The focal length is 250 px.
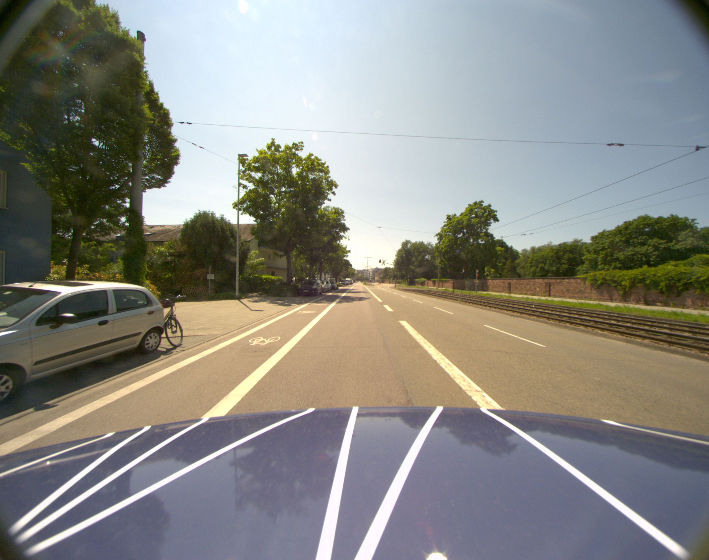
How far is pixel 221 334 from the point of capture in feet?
26.1

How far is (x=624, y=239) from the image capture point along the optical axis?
5523cm

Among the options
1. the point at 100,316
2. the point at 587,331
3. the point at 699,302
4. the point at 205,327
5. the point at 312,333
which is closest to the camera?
the point at 100,316

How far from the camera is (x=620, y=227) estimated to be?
189 feet

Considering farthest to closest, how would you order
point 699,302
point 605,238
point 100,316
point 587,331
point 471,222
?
point 605,238
point 471,222
point 699,302
point 587,331
point 100,316

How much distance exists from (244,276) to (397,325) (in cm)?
2154

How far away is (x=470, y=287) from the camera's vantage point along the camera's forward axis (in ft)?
150

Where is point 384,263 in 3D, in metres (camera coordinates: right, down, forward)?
(6.41, -4.32, 55.86)

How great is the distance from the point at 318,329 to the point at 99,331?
532cm

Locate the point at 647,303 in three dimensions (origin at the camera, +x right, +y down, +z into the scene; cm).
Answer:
(2044, 148, 1746)

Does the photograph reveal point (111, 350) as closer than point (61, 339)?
No

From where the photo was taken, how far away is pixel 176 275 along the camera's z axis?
1855 cm

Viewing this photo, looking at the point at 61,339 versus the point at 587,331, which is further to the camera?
the point at 587,331

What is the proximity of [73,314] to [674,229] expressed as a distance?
289ft

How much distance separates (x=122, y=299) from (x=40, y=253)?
8942 millimetres

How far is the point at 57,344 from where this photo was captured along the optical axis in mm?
3649

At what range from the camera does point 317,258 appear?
115 ft

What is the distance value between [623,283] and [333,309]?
21876mm

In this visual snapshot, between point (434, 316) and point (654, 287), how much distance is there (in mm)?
16855

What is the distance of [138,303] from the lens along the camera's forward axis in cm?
508

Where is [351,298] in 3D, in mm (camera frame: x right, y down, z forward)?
(-424, 1402, 21946)

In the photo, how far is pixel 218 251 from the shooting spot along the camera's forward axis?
19766 millimetres

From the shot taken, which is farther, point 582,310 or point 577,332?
point 582,310
